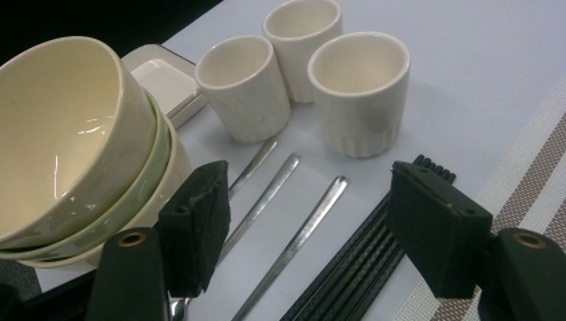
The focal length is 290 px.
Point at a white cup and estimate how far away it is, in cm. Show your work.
Position in the image: (361, 63)
Edges: (359, 32), (359, 157)
Size in the image = 157 - 32 = 125 px
Real size ≈ 8.7 cm
Distance = focal length × real size / size in the image = 290 × 8.7 / 125 = 20.2 cm
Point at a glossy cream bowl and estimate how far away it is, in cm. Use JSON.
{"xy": [79, 123], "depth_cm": 20.6}
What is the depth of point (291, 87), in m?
0.252
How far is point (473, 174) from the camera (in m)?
0.195
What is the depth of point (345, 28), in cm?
32.3
